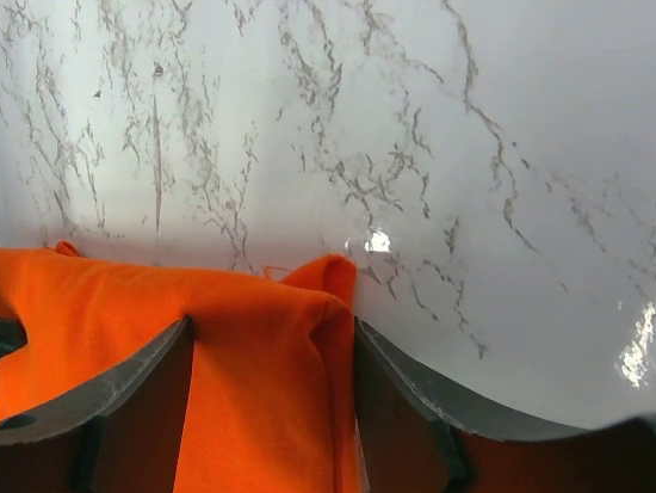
The fabric @ column 266, row 481 sits 4.5 cm from the gripper's fingertips.
